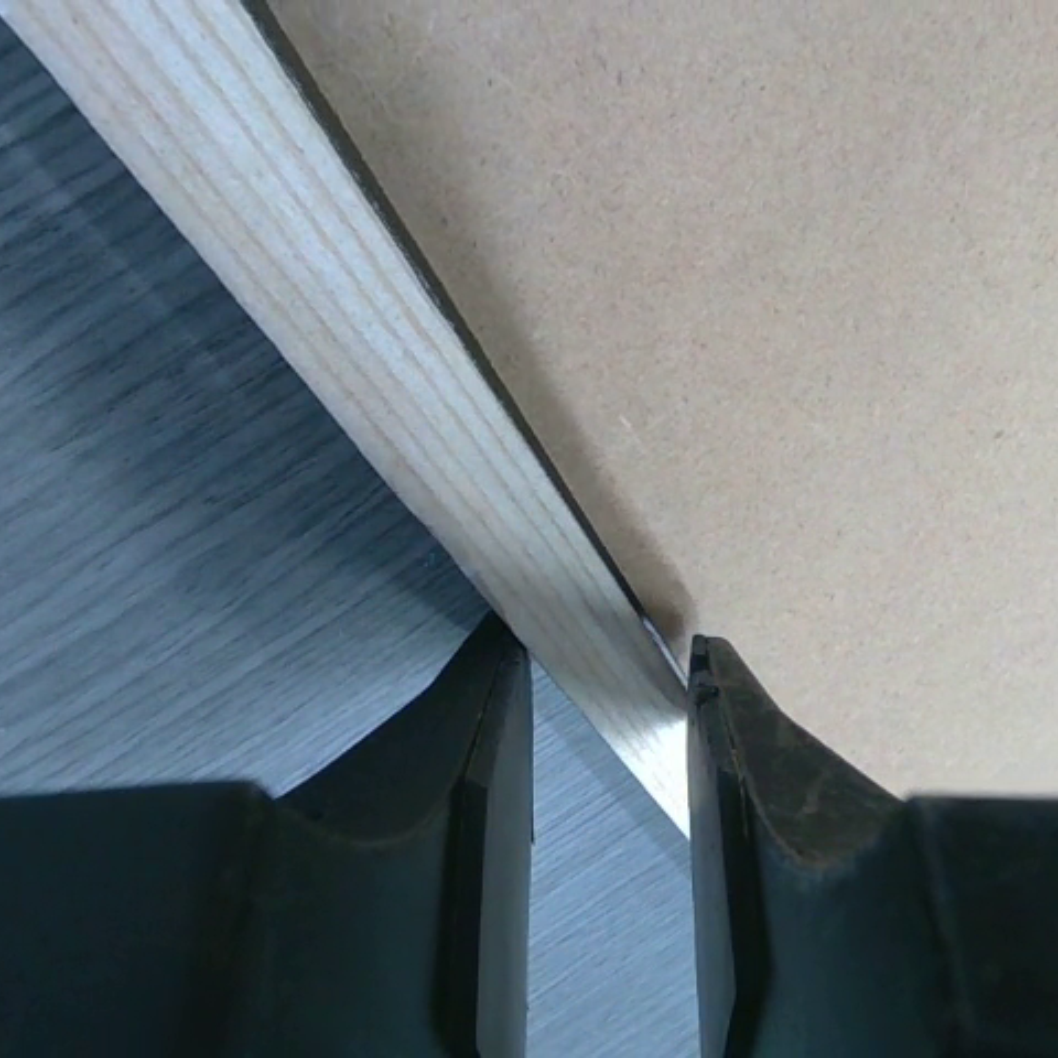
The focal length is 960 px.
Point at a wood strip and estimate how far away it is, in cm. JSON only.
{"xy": [181, 87], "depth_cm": 8.2}
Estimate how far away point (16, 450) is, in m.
0.103
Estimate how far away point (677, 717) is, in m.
0.161
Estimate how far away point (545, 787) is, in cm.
18.2
